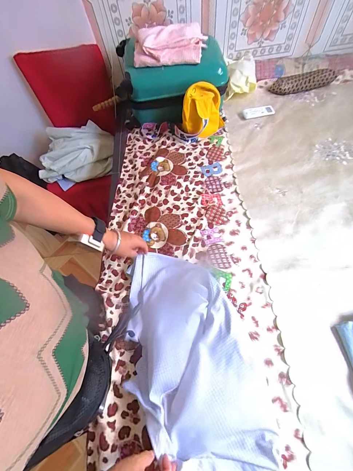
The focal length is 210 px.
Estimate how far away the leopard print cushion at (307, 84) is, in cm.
96.3
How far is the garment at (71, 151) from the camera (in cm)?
110.3
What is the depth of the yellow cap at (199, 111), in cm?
80.2
